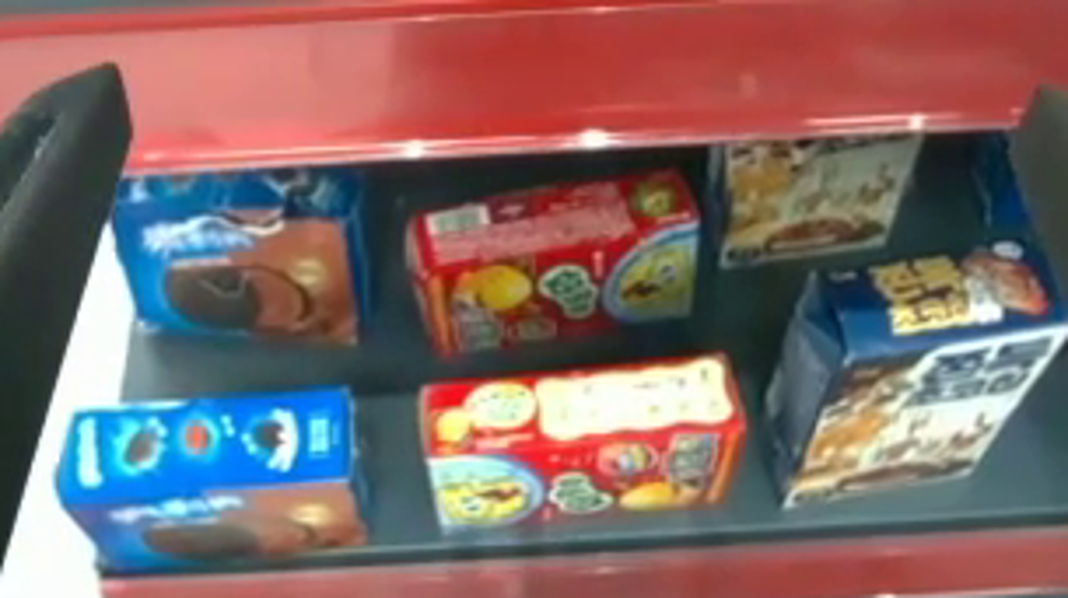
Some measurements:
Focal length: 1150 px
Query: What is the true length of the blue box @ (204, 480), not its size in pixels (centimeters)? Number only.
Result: 14.2
